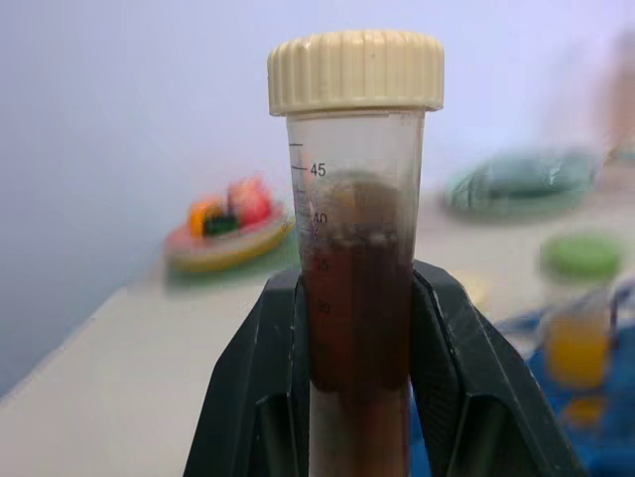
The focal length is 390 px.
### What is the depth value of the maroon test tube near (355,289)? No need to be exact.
about 0.07 m

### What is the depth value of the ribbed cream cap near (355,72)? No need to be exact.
about 0.06 m

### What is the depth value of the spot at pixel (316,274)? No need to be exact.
about 0.08 m

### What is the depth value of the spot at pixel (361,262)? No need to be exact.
about 0.07 m

